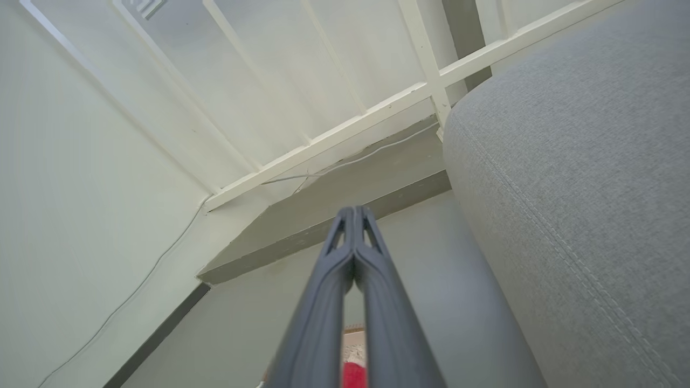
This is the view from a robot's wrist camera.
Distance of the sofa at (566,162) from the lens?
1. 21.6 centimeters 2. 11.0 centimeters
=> 1.
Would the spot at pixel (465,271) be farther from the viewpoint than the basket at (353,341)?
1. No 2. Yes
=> 2.
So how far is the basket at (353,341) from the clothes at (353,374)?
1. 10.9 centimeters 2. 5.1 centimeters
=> 2.
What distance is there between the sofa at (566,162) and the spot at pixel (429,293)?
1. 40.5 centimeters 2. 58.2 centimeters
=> 1.
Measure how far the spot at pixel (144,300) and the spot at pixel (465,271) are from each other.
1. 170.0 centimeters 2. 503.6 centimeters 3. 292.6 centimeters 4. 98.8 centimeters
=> 4.
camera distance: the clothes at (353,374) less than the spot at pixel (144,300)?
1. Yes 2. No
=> 1.
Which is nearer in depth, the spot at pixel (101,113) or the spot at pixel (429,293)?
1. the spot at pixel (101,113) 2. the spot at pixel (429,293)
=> 2.
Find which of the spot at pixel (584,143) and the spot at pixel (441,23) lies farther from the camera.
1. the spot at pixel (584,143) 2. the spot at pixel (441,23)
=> 2.
